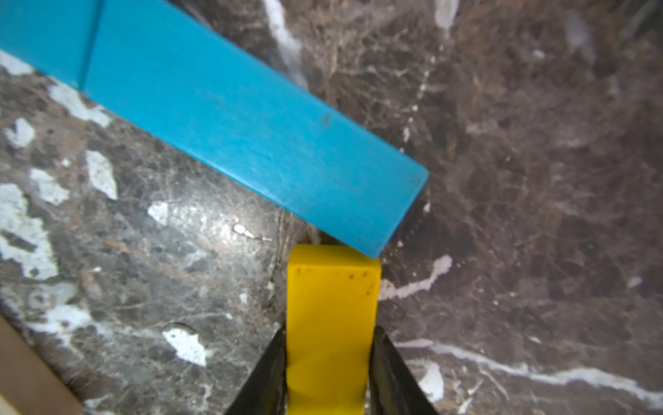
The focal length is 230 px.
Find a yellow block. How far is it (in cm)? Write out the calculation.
Position in the image: (332, 275)
Opposite edges: (285, 329), (372, 332)
Span in pixels = √((372 − 285)² + (332 − 329)²) = 87 px
Real span ≈ 3.0 cm
Distance from the camera = focal length × real span / span in pixels = 230 × 3.0 / 87 = 7.9 cm
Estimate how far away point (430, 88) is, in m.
0.073
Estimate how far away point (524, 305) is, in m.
0.094
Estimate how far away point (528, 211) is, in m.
0.084
